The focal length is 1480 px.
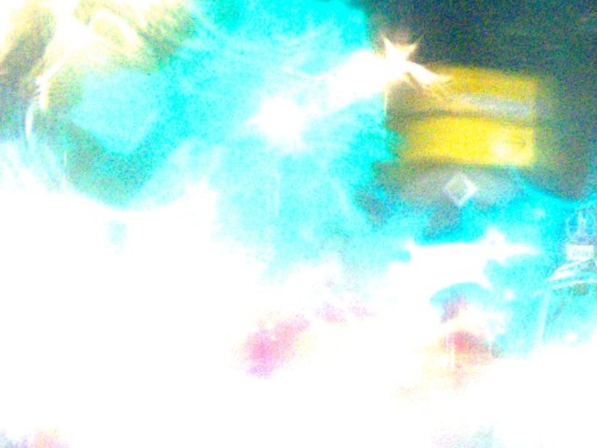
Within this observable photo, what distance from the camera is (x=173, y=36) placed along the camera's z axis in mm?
74184

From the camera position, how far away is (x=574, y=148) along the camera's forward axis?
32.7 meters

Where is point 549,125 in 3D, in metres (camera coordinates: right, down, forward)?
(4.90, -1.82, 28.88)

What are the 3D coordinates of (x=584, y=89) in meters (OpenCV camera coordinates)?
(6.33, -2.83, 32.70)

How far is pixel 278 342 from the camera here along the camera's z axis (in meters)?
7.92

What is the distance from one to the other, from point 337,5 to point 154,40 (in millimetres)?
42507

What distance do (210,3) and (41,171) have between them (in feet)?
93.3

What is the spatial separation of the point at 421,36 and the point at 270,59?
11.0 ft

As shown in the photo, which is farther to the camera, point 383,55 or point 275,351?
point 383,55

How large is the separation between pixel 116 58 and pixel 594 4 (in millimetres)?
47895

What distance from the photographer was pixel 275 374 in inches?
311

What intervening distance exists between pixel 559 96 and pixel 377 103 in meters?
5.27

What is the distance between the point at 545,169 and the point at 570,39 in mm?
2746

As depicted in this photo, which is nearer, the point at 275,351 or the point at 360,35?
the point at 275,351

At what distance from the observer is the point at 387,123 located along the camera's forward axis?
32800 mm

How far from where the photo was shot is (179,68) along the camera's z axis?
74976 millimetres

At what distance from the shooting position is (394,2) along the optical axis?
32.6 m

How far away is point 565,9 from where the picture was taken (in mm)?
32441

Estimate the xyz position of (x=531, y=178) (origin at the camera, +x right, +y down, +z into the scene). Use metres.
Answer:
(5.18, -0.96, 32.84)

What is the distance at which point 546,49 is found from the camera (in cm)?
3275
